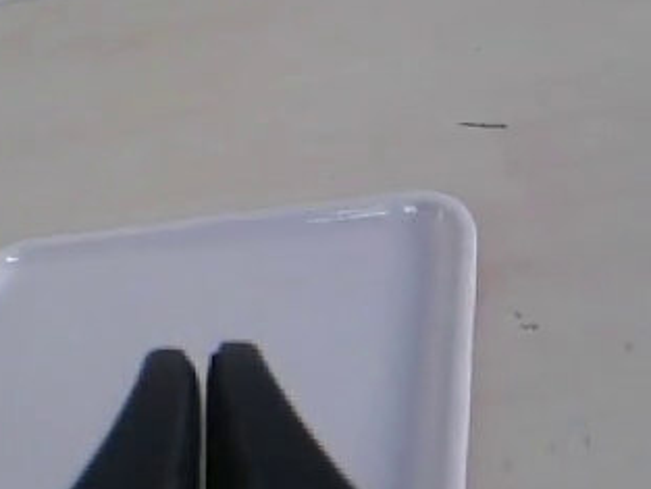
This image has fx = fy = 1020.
- pixel of the white tray: (452,379)
- the surface at (439,9) distance from viewpoint: 0.566 m
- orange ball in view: false
